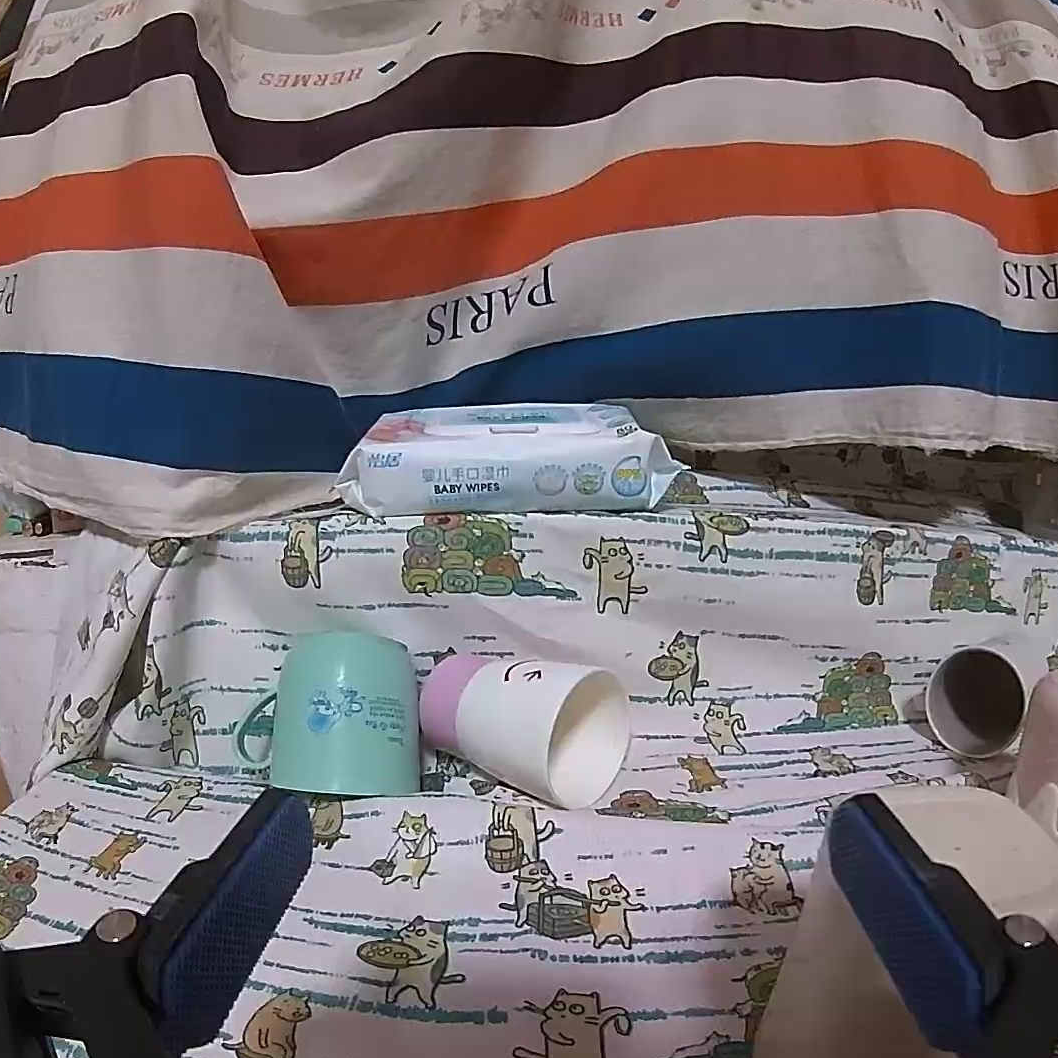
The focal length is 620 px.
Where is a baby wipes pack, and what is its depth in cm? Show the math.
Position in the image: (477, 456)
Edges: (345, 464), (669, 454)
Apparent span = sqrt((669 - 345)**2 + (464 - 454)**2) = 324 px
True span ~ 20.6 cm
Depth = focal length * true span / apparent span = 620 * 20.6 / 324 = 39.4 cm
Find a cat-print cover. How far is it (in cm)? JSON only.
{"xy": [449, 1052], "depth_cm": 16.9}
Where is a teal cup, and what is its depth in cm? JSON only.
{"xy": [344, 700], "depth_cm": 31.5}
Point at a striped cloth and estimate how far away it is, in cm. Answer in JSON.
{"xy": [282, 199], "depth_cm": 31.9}
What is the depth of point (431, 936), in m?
0.228
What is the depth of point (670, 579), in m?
0.399
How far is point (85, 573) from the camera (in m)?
0.337
